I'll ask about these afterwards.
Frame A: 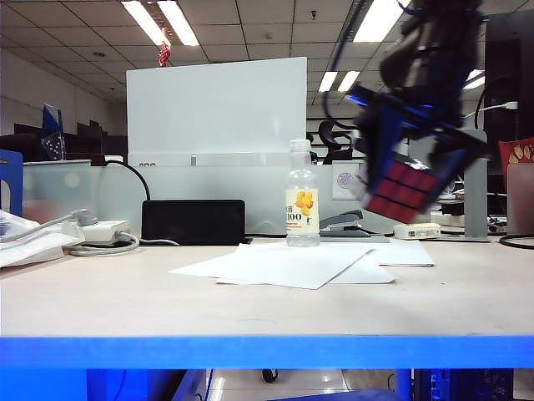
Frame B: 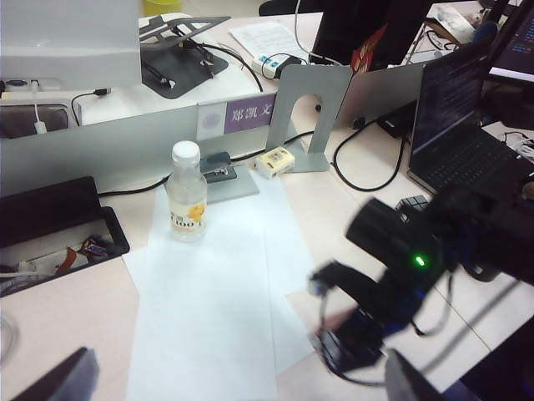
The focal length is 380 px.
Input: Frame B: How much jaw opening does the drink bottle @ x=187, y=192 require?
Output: Best guess: 6.7 cm.
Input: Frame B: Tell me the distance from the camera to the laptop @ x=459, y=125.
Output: The depth is 105.6 cm.
